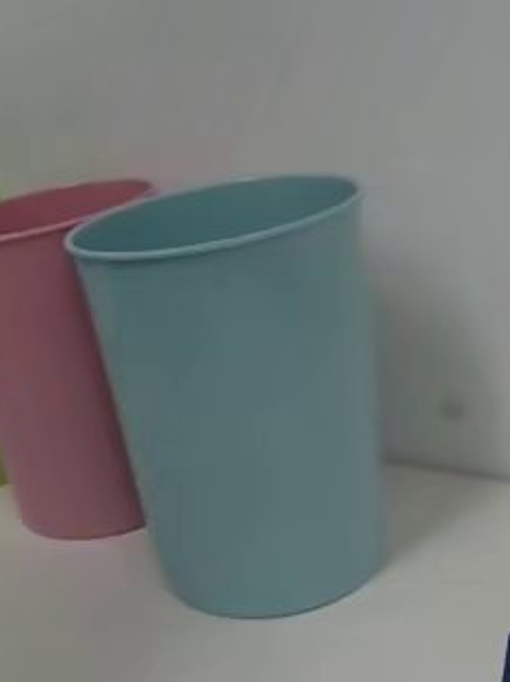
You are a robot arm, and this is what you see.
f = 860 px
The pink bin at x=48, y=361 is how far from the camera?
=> Roughly 21.1 inches
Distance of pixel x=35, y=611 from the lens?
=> Roughly 20.6 inches
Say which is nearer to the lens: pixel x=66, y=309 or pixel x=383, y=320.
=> Pixel x=66, y=309
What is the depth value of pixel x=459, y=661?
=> Roughly 17.0 inches
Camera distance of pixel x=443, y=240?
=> Roughly 21.8 inches
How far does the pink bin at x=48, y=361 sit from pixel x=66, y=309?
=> Roughly 1.5 inches
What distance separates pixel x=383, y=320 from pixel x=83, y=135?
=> Roughly 10.8 inches
